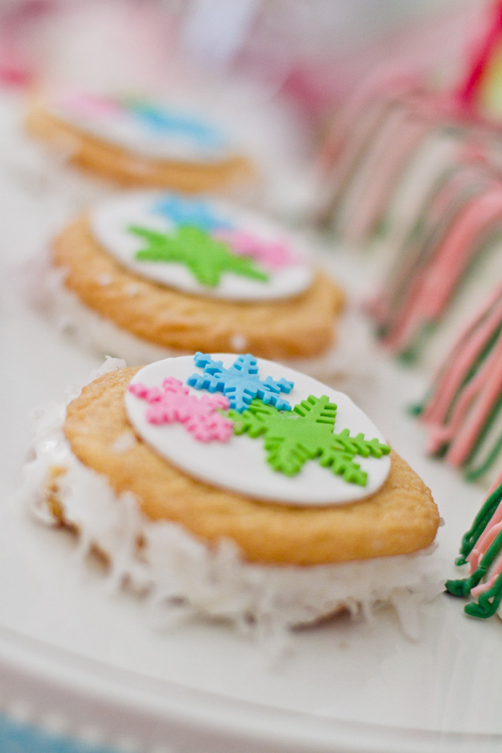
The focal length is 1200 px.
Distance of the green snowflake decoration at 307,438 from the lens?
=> 20.8 cm
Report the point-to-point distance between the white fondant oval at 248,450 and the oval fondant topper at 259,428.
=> 0.6 cm
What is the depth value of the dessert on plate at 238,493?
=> 19.6 cm
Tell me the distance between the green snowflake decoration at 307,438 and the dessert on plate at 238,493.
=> 1.9 cm
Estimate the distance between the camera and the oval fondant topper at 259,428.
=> 20.7 cm
